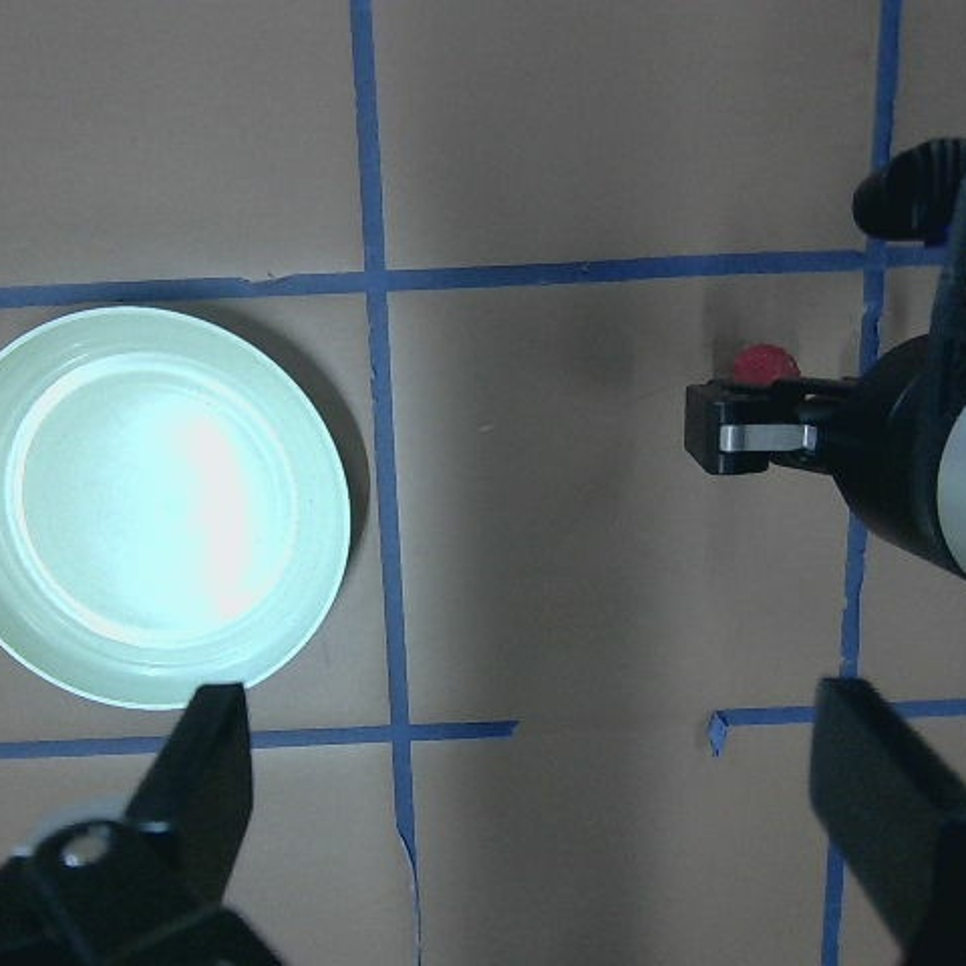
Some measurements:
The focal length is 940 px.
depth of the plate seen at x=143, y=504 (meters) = 0.470
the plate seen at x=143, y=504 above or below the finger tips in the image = above
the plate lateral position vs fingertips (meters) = left 0.176
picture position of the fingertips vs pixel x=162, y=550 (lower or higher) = lower
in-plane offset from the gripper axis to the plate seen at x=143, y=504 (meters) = left 0.176, down 0.038
